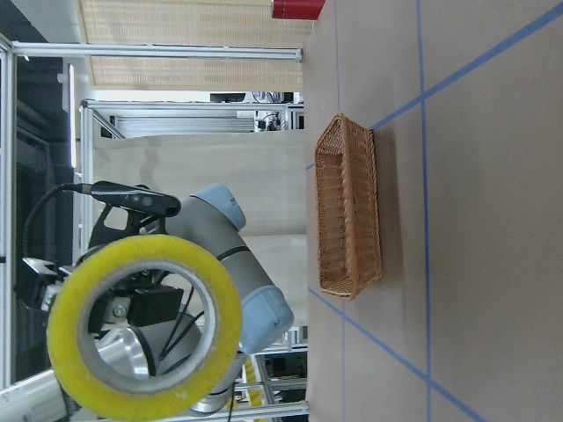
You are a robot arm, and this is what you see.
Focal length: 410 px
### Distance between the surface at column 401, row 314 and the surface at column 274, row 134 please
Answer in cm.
136 centimeters

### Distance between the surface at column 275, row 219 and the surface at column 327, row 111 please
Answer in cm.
87 centimeters

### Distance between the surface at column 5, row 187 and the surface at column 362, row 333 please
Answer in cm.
109 centimeters

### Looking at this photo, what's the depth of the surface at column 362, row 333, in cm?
81 centimeters

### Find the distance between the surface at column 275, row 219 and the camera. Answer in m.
1.86 meters

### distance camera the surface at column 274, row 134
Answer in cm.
188 centimeters

